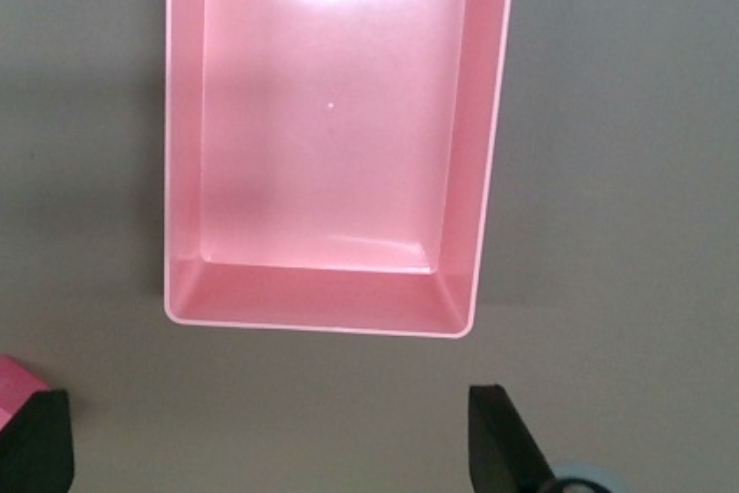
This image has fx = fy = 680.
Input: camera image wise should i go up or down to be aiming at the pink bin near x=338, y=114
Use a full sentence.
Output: To be aimed dead at the pink bin near x=338, y=114, I should move in my camera view up.
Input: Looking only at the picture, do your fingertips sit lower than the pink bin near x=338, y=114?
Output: Yes.
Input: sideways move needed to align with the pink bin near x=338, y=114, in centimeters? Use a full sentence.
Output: Relative to the jaws, the side-to-side position of the pink bin near x=338, y=114 is 3.5 cm to the right.
